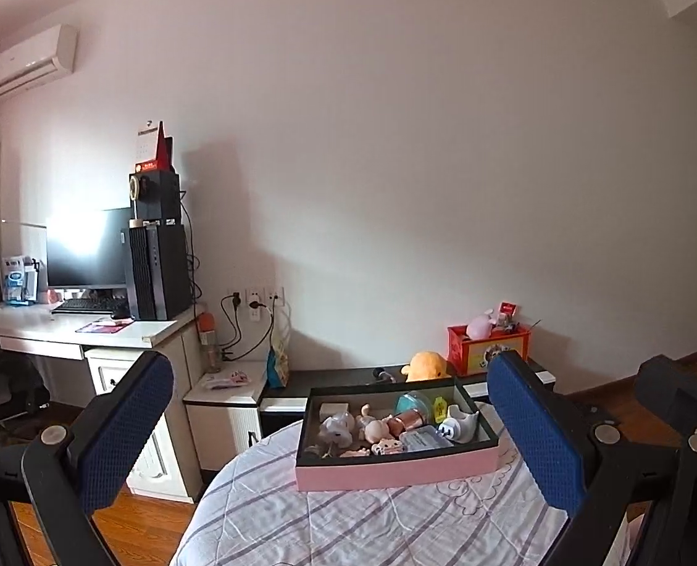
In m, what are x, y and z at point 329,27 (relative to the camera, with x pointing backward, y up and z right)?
(-1.514, 1.210, -0.077)

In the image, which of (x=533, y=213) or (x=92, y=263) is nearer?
(x=92, y=263)

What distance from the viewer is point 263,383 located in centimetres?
149.9

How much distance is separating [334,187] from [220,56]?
0.873m

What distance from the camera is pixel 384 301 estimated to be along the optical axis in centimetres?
169.5

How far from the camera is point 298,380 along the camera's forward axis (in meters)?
1.616

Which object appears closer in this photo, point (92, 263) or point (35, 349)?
point (35, 349)

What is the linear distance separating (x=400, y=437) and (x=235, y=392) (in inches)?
39.29

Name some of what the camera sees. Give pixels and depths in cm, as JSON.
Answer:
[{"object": "pink-sided box", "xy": [396, 467], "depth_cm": 47.1}, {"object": "round worktop", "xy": [386, 553], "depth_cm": 34.8}]

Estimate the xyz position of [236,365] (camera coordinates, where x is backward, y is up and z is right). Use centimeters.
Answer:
(-162.1, -37.6, -49.2)

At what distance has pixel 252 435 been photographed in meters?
1.357

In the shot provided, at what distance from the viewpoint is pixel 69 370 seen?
1.750 meters

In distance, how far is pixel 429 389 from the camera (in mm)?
700

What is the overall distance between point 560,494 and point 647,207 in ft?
7.809

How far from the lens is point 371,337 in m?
1.715

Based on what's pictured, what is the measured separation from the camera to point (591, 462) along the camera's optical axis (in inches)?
2.47

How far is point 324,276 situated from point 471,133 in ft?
3.123
